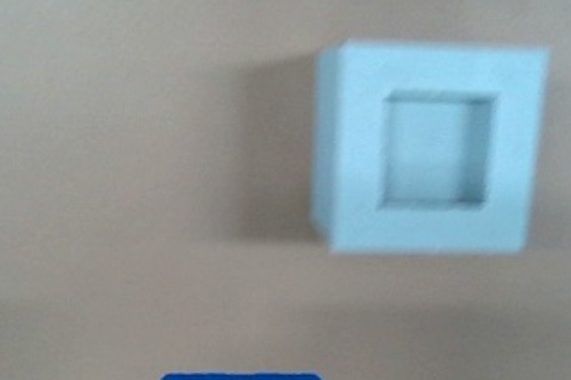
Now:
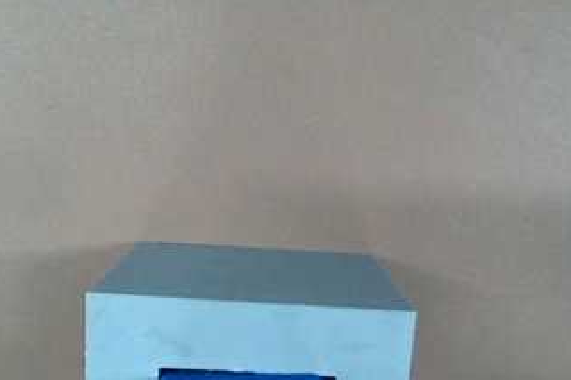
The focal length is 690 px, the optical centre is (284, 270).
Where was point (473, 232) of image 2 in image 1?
[548, 38]
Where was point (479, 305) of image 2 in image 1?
[552, 93]
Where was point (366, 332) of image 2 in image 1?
[514, 65]
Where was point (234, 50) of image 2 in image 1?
out of view
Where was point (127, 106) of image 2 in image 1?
out of view
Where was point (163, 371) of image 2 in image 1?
[387, 98]
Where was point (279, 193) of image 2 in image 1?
[415, 13]
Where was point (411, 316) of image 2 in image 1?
[541, 54]
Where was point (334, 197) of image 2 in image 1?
[453, 15]
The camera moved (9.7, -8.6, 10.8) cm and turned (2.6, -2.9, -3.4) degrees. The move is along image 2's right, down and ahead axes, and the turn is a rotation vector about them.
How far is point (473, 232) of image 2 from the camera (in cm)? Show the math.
In image 1: (548, 38)
Lens distortion: small
Without the rotation = (548, 38) rotated by (-2.6, 2.9, 3.4) degrees = (597, 85)
Disparity in y = 85 - 232 = -147 px
Pixels from centre = 85 - 270 = -185 px
Depth = (focal length * move down - pixels from centre * move ahead) / disparity = (690 * (-8.6) - (-185) * 10.8) / (-147) = (-5934 - (-1998)) / (-147) = -3936 / (-147) = 26.8 cm
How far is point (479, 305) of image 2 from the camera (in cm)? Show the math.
In image 1: (552, 93)
Lens distortion: small
Without the rotation = (552, 93) rotated by (-2.6, 2.9, 3.4) degrees = (599, 140)
Disparity in y = 140 - 305 = -165 px
Pixels from centre = 140 - 270 = -130 px
Depth = (focal length * move down - pixels from centre * move ahead) / disparity = (690 * (-8.6) - (-130) * 10.8) / (-165) = (-5934 - (-1404)) / (-165) = -4530 / (-165) = 27.5 cm
